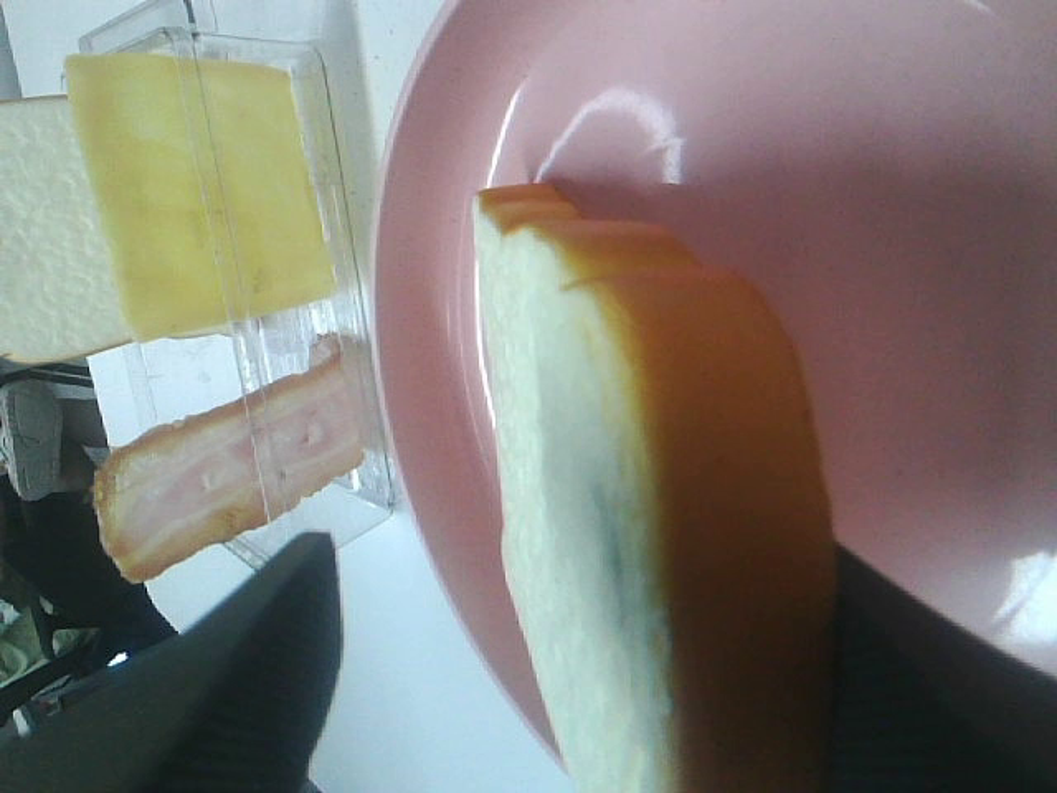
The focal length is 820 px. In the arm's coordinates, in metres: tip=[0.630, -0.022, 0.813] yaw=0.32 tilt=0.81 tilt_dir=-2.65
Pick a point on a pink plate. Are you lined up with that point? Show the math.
Pink plate: pixel (853, 152)
Spot straight below the gripper: (790, 400)
Error right in the image ≈ 0.001 m
Error up in the image ≈ 0.050 m
Image right, in the arm's axes = (cos(yaw), sin(yaw)) = (cos(0.32), sin(0.32)) = (0.949, 0.315)
Image up, in the arm's axes = (-sin(yaw), cos(yaw)) = (-0.315, 0.949)
Move = error right × image right + error up × image up = 0.001 × (0.949, 0.315) + 0.050 × (-0.315, 0.949) = (-0.015, 0.048) m
Goal = tip + move = (0.630, -0.022) + (-0.015, 0.048) = (0.615, 0.026) m
Distance to move = √((-0.015)² + 0.048²) = 0.050 m
Lined up (within 0.02 m)? 0.050 ≥ 0.02, so no
